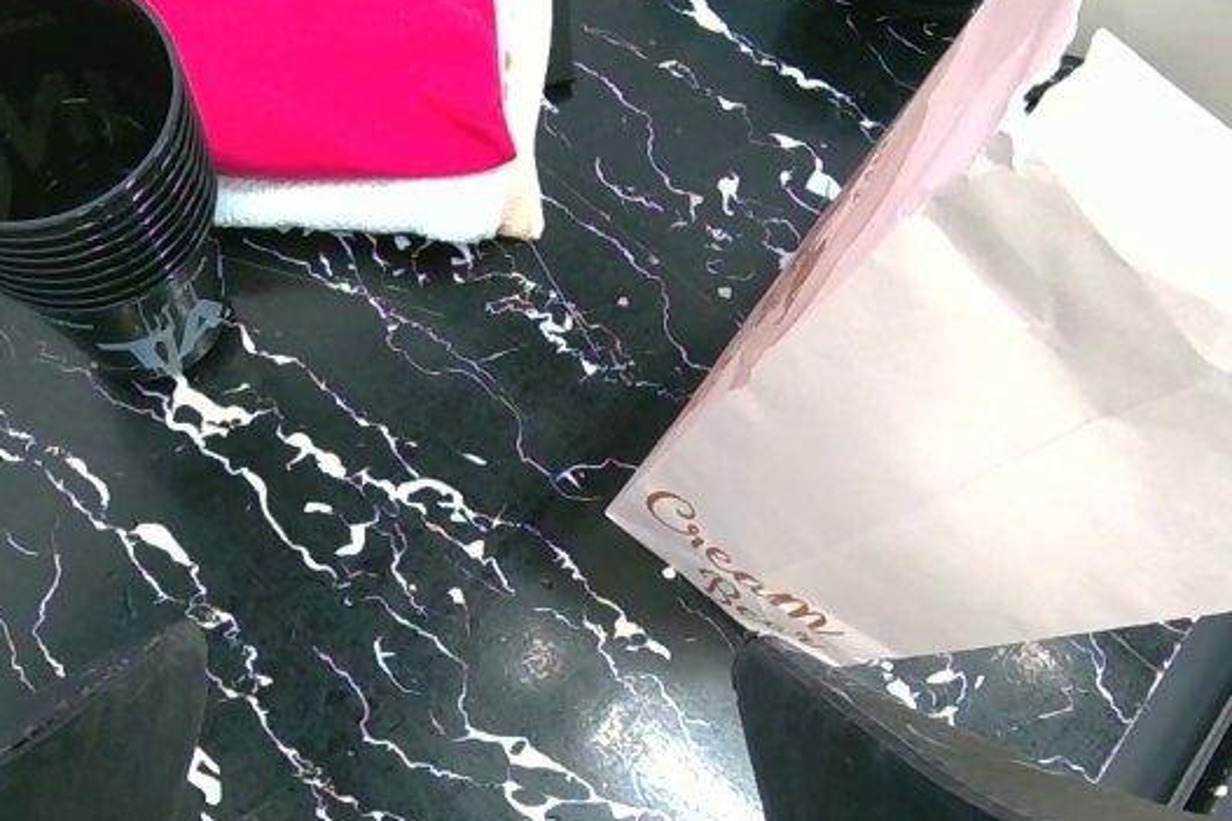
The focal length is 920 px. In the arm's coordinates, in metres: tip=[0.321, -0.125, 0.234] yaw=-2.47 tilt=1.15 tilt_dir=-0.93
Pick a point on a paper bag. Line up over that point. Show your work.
Paper bag: at (954, 443)
Where the gripper would land: (435, 741)
Error right in the image: about 0.111 m
Error up in the image: about 0.058 m
Image right, in the arm's axes = (cos(yaw), sin(yaw)) = (cos(-2.47), sin(-2.47)) = (-0.783, -0.622)
Image up, in the arm's axes = (-sin(yaw), cos(yaw)) = (0.622, -0.783)
Move = error right * image right + error up * image up = 0.111 * (-0.783, -0.622) + 0.058 * (0.622, -0.783) = (-0.051, -0.114) m
Goal = tip + move = (0.321, -0.125) + (-0.051, -0.114) = (0.270, -0.239) m
Distance to move = sqrt((-0.051)^2 + (-0.114)^2) = 0.125 m
Already lined up (within 0.02 m)? 0.125 >= 0.02, so no
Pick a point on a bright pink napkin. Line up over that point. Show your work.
Bright pink napkin: at (326, 73)
Where the gripper would land: (435, 741)
Error right in the image: about -0.054 m
Error up in the image: about 0.258 m
Image right, in the arm's axes = (cos(yaw), sin(yaw)) = (cos(-2.47), sin(-2.47)) = (-0.783, -0.622)
Image up, in the arm's axes = (-sin(yaw), cos(yaw)) = (0.622, -0.783)
Move = error right * image right + error up * image up = -0.054 * (-0.783, -0.622) + 0.258 * (0.622, -0.783) = (0.203, -0.168) m
Goal = tip + move = (0.321, -0.125) + (0.203, -0.168) = (0.524, -0.293) m
Distance to move = sqrt(0.203^2 + (-0.168)^2) = 0.264 m
Already lined up (within 0.02 m)? 0.264 >= 0.02, so no
